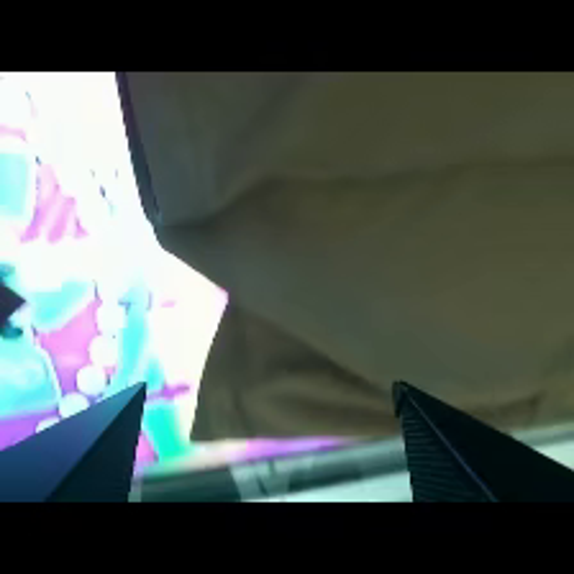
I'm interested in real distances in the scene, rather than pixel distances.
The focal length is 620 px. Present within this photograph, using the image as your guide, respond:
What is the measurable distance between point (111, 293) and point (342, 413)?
6.30 inches

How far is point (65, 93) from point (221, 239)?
98 millimetres

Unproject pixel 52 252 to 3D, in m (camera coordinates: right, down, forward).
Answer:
(-0.107, -0.023, 0.306)

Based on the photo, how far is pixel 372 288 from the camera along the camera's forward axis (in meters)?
0.34

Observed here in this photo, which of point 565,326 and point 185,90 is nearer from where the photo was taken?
point 185,90

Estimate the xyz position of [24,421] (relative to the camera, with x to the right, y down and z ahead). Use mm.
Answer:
(-138, 71, 350)

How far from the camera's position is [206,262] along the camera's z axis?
0.32 m

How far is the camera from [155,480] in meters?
0.39

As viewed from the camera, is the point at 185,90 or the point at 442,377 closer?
the point at 185,90

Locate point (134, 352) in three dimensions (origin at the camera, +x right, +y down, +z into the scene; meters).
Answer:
(-0.074, 0.031, 0.344)

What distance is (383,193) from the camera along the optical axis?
315mm

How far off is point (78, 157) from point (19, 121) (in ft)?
0.10

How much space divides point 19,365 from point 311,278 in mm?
165

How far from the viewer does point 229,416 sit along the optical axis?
0.37m

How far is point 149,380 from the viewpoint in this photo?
1.160ft

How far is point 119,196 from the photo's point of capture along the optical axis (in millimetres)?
300

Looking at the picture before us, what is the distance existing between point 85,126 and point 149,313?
0.338 ft

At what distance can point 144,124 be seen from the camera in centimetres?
27.9

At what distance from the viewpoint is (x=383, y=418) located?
39.4 centimetres

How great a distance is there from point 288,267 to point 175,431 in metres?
0.13
